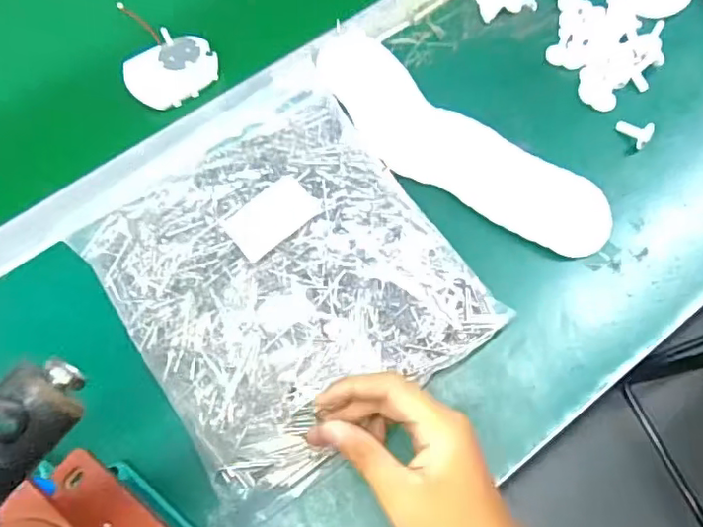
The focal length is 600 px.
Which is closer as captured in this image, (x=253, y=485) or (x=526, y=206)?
(x=253, y=485)

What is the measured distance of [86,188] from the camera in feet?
1.628

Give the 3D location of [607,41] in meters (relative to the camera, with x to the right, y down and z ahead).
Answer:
(0.224, -0.194, 0.519)

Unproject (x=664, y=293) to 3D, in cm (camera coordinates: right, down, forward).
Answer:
(23.3, 2.2, 44.1)

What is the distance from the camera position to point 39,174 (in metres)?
0.841

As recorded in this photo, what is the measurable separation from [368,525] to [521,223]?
0.801 feet

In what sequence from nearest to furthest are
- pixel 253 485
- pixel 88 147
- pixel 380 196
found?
pixel 253 485, pixel 380 196, pixel 88 147

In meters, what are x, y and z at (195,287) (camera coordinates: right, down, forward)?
(-0.109, 0.017, 0.423)

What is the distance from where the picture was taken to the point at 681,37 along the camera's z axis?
1.721 ft

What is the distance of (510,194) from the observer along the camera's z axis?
1.527 ft

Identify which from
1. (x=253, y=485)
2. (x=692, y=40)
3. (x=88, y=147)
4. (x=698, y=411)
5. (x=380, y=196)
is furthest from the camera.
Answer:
(x=698, y=411)

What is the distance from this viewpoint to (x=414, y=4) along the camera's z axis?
561mm

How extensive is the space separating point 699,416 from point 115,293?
106.9 cm

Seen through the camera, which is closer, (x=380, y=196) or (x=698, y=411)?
(x=380, y=196)

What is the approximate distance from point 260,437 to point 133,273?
0.150 meters

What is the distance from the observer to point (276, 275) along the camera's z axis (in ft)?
1.362

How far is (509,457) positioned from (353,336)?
132mm

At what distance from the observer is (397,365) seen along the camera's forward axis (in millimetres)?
408

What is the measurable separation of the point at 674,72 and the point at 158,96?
44.9 cm

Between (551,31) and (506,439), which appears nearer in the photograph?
(506,439)

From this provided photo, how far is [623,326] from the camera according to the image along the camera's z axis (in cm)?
43.1

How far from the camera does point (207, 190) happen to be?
44.2 cm

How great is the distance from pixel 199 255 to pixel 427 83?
25.2 centimetres
